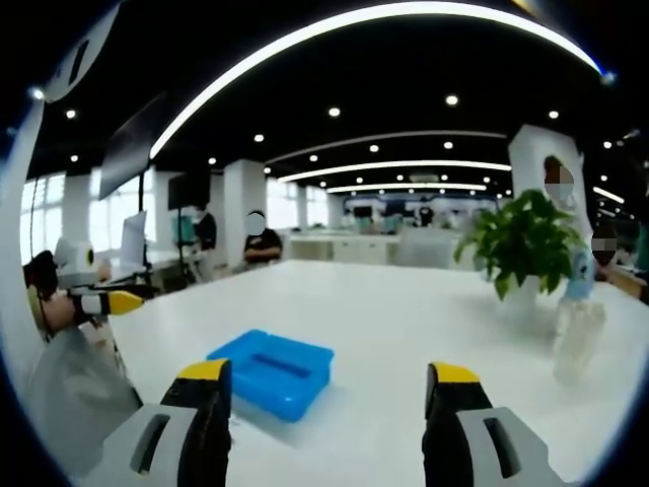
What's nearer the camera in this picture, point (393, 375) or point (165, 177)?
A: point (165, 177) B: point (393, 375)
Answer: B
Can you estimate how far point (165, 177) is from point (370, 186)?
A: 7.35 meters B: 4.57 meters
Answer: B
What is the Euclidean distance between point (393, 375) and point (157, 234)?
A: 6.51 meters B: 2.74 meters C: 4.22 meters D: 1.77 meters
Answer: C
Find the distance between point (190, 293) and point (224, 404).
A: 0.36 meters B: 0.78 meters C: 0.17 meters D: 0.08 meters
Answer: B
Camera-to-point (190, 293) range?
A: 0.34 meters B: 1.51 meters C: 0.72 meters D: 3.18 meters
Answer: C
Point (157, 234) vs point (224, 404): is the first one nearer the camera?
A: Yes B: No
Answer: B
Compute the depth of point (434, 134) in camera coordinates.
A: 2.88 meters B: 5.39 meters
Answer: A
